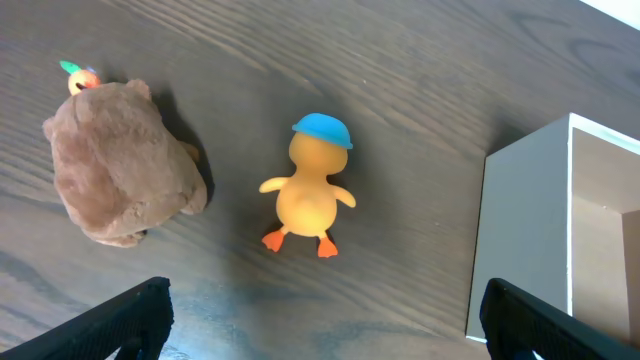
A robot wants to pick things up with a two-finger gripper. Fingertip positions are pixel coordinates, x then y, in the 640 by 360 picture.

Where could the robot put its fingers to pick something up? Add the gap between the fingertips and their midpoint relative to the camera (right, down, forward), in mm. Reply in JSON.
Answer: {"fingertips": [[277, 162], [355, 187]], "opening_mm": 71, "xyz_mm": [-4, -5, 281]}

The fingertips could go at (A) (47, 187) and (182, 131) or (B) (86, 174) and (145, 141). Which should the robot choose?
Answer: A

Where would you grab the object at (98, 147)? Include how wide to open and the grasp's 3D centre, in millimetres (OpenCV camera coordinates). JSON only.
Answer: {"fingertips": [[44, 191], [180, 126]], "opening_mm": 90, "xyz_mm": [-136, -16, 215]}

